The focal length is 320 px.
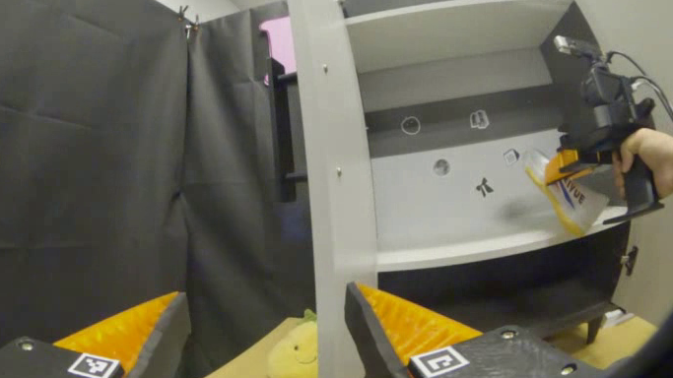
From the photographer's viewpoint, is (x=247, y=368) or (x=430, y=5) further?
(x=247, y=368)

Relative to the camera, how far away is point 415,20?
506 mm

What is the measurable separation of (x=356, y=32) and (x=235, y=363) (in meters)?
0.953

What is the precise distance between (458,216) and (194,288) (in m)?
0.742

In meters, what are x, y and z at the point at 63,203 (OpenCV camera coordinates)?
(-0.710, 0.082, 0.611)

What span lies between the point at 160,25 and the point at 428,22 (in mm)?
1161

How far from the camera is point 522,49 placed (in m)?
0.626

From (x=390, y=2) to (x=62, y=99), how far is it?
96.2 cm

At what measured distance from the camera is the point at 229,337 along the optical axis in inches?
30.68

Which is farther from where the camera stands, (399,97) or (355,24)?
(399,97)

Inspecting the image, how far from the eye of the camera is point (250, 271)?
79.7 cm

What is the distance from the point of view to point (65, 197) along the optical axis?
2.030 ft

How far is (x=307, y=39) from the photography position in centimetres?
22.8

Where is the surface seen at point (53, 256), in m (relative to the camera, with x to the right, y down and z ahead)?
(-0.697, 0.247, 0.556)

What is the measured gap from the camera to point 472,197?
669 millimetres

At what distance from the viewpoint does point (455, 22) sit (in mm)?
517

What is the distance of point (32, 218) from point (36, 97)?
38.3 centimetres

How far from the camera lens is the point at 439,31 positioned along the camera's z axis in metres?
0.551

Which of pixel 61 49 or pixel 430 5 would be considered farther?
pixel 61 49

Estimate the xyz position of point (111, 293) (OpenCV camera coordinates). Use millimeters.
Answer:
(-615, 388, 705)

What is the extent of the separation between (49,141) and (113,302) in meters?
0.565
